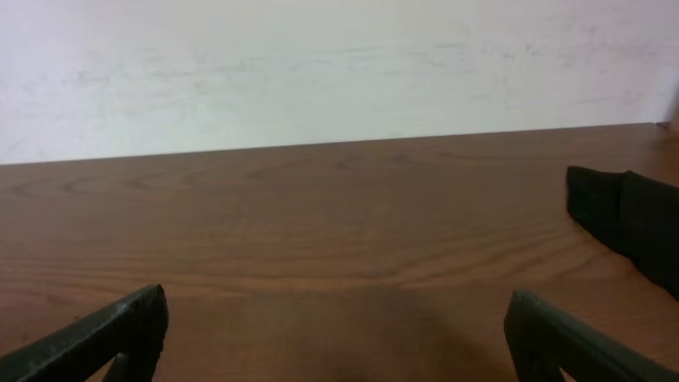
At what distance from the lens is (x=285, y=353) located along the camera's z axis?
26.8cm

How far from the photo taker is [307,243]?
0.383 m

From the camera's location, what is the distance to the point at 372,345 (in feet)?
0.887

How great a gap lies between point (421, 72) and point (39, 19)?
59.2cm

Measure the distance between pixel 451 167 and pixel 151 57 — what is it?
49.9 cm

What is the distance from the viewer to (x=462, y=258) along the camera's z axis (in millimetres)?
345

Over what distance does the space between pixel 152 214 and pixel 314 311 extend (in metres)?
0.281

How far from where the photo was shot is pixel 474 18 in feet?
1.691

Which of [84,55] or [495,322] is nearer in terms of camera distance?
[495,322]

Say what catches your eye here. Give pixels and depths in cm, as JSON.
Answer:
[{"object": "white wall", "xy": [317, 64], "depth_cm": 54.8}]

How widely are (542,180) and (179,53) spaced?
1.864 ft

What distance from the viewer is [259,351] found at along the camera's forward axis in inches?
10.68

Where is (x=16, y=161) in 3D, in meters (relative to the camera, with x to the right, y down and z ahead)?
(-0.602, -0.052, 0.641)

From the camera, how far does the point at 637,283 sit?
0.991 feet

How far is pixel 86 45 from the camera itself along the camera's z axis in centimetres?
53.5

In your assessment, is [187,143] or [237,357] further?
[187,143]

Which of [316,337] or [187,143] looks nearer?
[316,337]

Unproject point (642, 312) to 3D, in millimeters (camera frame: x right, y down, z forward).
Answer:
(249, 100, 278)
